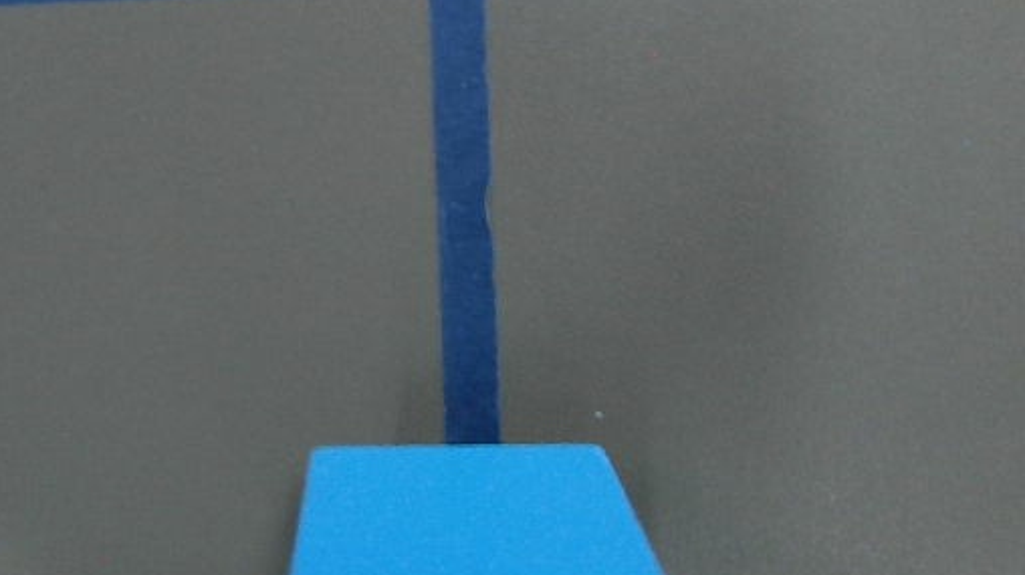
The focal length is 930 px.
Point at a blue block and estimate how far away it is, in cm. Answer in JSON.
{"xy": [426, 541], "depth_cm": 12.3}
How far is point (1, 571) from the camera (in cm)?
17.1
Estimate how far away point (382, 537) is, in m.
0.124
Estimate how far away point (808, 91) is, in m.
0.165
